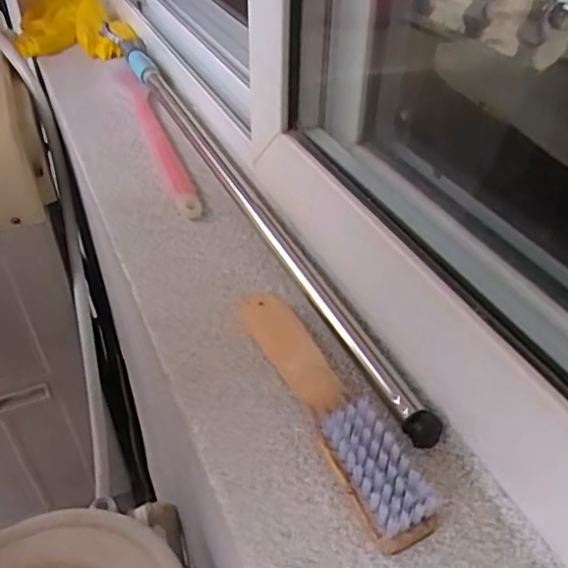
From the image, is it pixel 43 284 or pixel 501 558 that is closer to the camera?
pixel 501 558

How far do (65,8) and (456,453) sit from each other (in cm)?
81.6

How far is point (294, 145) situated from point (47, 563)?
358 millimetres

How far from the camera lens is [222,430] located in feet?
1.209

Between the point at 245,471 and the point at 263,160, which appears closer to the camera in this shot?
the point at 245,471

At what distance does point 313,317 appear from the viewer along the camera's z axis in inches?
16.94

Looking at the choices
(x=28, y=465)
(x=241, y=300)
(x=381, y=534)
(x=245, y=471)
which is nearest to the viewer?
(x=381, y=534)

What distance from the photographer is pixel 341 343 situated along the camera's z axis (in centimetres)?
40.4

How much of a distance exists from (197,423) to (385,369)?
12.5cm

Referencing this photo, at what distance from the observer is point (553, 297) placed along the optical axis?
11.59 inches

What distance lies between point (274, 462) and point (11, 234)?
0.529 m

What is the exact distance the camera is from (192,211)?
52.7cm

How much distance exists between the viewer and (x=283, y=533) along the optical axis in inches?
12.54

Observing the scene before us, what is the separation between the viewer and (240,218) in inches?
20.18

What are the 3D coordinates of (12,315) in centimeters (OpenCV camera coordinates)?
(-36.9, 4.3, 80.0)

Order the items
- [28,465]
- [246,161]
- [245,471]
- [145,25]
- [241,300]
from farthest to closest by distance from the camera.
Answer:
[28,465] → [145,25] → [246,161] → [241,300] → [245,471]

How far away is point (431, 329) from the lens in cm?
33.2

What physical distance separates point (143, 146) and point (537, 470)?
18.90 inches

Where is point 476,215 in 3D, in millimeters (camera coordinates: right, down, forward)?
(113, -40, 346)

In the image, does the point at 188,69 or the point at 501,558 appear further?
the point at 188,69

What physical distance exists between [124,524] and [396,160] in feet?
1.115

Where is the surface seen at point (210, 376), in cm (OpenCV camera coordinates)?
(-4.9, 6.3, 39.8)

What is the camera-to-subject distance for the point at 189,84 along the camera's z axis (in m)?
0.651
